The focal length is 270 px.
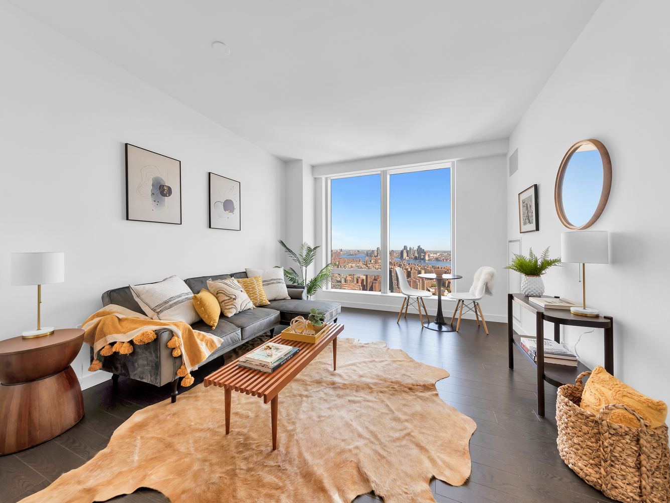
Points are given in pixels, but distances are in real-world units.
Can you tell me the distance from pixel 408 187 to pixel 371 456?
445cm

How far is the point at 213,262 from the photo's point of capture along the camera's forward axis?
143 inches

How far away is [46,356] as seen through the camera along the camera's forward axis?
5.39ft

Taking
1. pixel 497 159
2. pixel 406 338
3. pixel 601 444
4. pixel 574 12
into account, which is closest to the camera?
pixel 601 444

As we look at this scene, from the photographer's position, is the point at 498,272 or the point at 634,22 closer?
the point at 634,22

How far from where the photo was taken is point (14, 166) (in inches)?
74.8

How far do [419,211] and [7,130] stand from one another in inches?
195

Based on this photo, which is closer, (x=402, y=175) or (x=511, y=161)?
(x=511, y=161)

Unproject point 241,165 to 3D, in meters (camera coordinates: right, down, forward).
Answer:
(-1.44, -1.32, 4.15)

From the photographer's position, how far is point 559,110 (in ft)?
8.09

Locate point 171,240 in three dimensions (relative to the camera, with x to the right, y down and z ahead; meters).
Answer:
(-1.86, -0.13, 3.06)

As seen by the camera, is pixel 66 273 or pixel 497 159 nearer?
pixel 66 273

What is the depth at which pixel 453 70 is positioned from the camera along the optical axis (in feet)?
8.39

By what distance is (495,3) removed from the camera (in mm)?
1859

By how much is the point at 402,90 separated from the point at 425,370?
2903 mm

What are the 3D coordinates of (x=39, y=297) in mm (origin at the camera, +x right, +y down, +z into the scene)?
(-1947, 303, 1777)

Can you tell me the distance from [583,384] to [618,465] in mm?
729

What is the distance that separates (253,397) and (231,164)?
3.17 m

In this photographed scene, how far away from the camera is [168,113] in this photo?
3021mm

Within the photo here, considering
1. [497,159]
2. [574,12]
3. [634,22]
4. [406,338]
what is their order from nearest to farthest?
[634,22] → [574,12] → [406,338] → [497,159]

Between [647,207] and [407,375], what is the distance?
6.51 feet

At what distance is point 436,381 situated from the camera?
92.4 inches

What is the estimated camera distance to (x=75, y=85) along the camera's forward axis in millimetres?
2233
